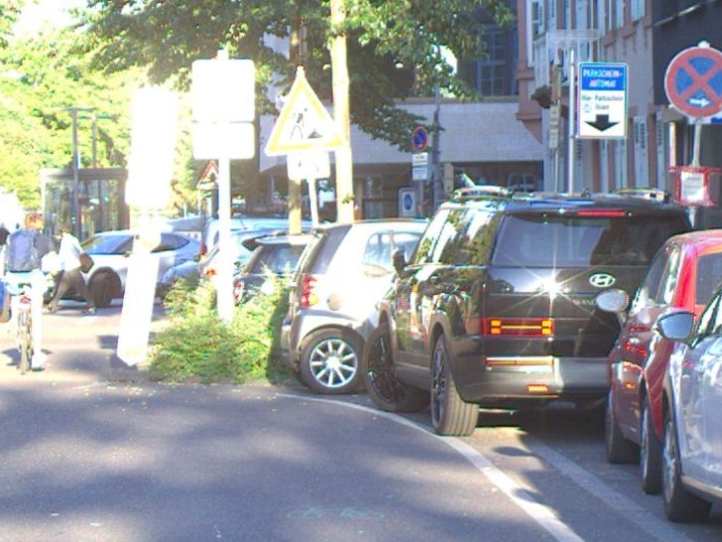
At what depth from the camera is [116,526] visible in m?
17.7

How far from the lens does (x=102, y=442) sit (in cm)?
2472

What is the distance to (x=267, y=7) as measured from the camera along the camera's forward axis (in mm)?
44131

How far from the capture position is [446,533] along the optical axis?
57.2 feet

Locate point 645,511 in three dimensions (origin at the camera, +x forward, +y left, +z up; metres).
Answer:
(18.73, -1.56, -1.31)

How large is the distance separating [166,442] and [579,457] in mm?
3069

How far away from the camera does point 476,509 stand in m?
18.9

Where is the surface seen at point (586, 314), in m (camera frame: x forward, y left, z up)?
(23.10, -1.53, -0.29)

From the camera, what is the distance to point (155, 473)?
70.0ft

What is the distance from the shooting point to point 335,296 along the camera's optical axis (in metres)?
29.9

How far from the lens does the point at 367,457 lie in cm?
2269

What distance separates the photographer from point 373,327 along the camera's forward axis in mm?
30123

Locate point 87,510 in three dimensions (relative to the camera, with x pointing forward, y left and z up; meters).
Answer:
(18.56, 1.50, -1.30)
